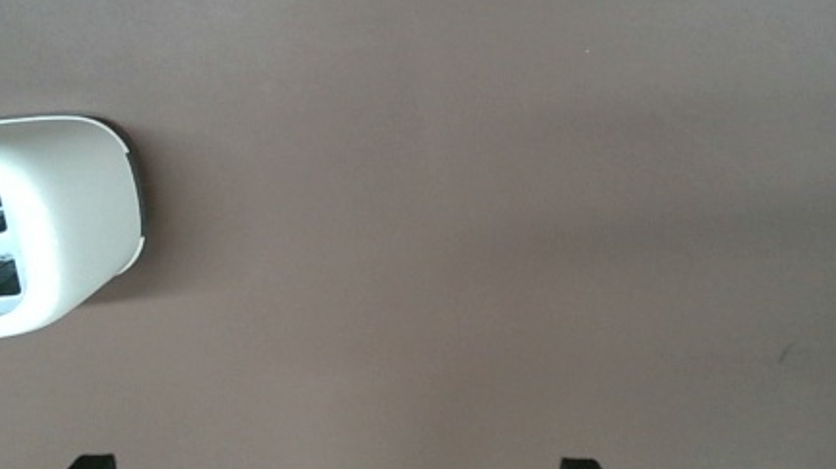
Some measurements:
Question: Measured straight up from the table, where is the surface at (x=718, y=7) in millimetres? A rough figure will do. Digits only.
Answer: 0

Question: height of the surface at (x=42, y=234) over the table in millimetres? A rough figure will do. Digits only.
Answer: 163

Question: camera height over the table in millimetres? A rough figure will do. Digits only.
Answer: 606

